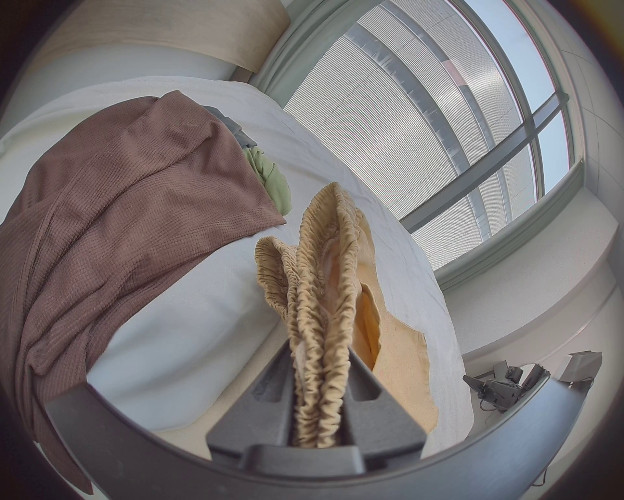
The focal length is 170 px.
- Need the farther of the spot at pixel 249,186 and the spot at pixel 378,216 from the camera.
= spot at pixel 378,216
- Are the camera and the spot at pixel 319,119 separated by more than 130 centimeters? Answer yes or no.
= no
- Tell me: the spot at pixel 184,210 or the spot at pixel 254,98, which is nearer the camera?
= spot at pixel 184,210
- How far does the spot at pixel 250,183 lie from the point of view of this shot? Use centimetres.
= 19.9
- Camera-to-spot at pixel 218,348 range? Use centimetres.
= 10.6
